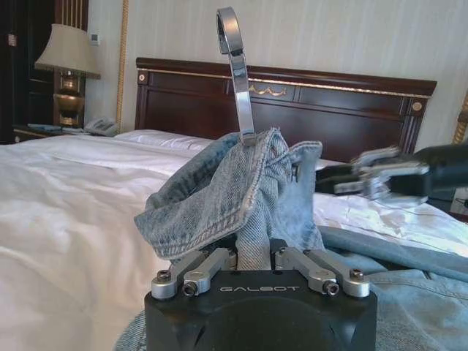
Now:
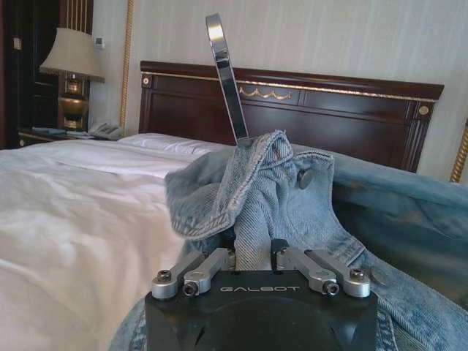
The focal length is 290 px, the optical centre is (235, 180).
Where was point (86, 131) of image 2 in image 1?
[82, 127]
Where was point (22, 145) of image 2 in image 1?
[17, 141]
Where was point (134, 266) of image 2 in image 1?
[128, 253]
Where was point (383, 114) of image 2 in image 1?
[377, 110]
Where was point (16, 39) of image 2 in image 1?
[11, 36]
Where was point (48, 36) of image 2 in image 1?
[43, 33]
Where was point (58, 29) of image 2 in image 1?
[53, 25]
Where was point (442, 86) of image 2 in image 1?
[435, 83]
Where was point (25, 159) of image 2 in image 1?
[21, 154]
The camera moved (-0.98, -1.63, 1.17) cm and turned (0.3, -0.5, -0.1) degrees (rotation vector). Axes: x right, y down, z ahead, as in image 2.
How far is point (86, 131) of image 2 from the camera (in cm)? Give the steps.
Match in image 1: (82, 127)
Lens distortion: small
Corrected for the turn = (82, 127) rotated by (-0.3, 0.5, 0.1) degrees = (85, 129)
Shift in y = 129 - 131 = -2 px, too small to triangulate
Depth by eye ≈ 239.8 cm
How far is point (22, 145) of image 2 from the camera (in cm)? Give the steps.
Match in image 1: (17, 141)
Lens distortion: small
Corrected for the turn = (17, 141) rotated by (-0.3, 0.5, 0.1) degrees = (21, 142)
Shift in y = 142 - 145 = -3 px, too small to triangulate
Depth by eye ≈ 199.3 cm
